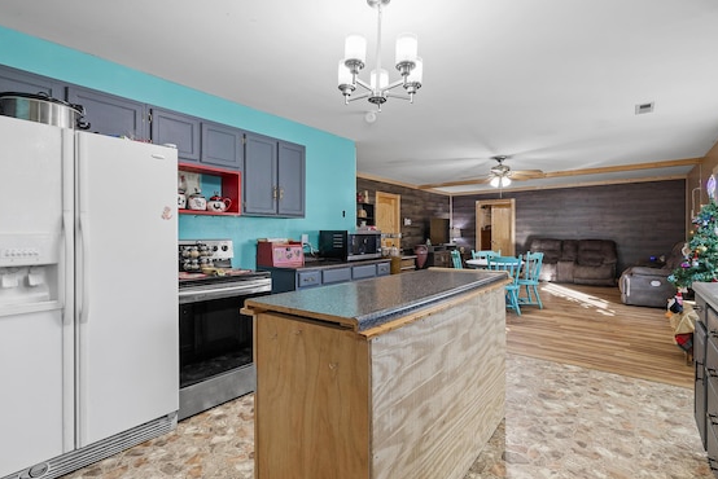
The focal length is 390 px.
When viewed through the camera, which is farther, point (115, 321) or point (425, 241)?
point (425, 241)

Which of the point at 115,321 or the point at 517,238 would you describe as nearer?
the point at 115,321

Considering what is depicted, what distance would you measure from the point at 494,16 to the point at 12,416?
3165mm

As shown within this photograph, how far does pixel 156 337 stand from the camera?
2.33 meters

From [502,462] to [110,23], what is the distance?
10.8 feet

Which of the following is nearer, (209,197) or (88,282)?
(88,282)

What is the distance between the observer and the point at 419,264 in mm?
7623

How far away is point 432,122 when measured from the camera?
13.9ft

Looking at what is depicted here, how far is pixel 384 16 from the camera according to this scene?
2155 mm

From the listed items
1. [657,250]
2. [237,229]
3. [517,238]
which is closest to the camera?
[237,229]

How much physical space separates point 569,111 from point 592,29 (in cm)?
172

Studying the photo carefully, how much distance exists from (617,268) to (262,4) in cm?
909

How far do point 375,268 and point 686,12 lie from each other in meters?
3.24

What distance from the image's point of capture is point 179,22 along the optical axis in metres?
2.25

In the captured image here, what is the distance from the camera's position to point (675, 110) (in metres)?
3.75

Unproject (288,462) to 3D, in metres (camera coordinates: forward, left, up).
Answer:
(1.48, 0.27, -0.85)

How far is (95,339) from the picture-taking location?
207cm

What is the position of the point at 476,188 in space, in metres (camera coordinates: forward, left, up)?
(9.86, -3.00, 1.31)

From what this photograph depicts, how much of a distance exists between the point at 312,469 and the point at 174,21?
2.43 metres

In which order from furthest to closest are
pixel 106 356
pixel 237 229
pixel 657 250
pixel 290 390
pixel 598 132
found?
pixel 657 250, pixel 598 132, pixel 237 229, pixel 106 356, pixel 290 390

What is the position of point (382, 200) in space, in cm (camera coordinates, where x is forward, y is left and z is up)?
(803, -50, 82)

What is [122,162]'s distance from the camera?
7.14 feet

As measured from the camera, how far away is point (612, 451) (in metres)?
2.14
